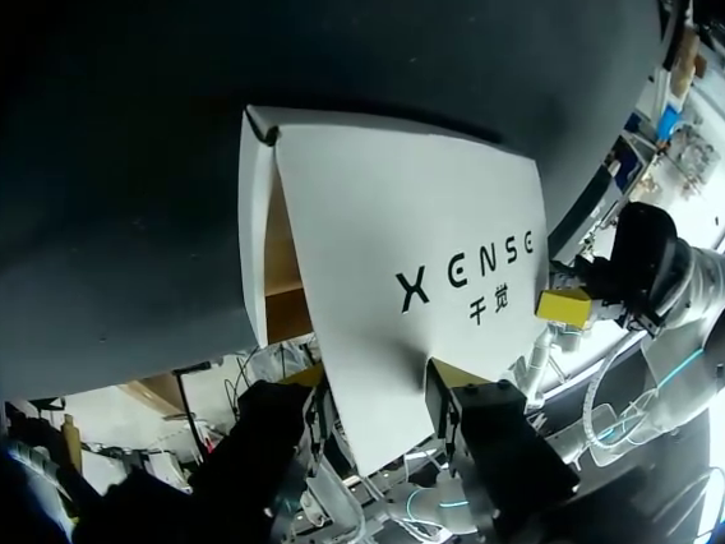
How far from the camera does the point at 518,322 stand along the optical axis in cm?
17.2

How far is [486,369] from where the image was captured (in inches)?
6.01

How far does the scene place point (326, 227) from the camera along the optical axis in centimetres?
8.7

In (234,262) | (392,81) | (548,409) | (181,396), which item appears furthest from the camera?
(548,409)

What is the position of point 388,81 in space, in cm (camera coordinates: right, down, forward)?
(1.1, -9.6, 11.0)

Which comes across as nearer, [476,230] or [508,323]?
[476,230]

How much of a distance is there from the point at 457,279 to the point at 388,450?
9.3 cm

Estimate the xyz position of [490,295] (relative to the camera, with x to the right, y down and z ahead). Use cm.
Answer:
(7.5, 1.4, 14.4)

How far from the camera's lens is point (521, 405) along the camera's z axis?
65 mm

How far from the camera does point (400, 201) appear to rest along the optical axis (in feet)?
0.334

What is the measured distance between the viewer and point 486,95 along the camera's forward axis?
5.51 inches

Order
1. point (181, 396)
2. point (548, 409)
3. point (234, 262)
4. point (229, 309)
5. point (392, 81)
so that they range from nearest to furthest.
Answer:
point (392, 81) → point (234, 262) → point (229, 309) → point (181, 396) → point (548, 409)

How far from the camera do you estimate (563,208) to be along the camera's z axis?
0.454m

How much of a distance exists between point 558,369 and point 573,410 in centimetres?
331.6

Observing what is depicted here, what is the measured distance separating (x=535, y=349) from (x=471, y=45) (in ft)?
4.785

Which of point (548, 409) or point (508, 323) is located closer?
point (508, 323)

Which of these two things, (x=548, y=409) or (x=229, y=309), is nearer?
(x=229, y=309)

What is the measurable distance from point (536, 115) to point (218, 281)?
0.959 feet

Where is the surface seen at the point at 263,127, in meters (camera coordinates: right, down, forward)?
(-0.035, -0.049, 0.077)

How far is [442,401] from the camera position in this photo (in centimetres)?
8.6

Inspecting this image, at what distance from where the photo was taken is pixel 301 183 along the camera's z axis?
0.082 m

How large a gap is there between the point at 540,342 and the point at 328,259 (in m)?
1.453

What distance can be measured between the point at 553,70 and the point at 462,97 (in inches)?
4.55
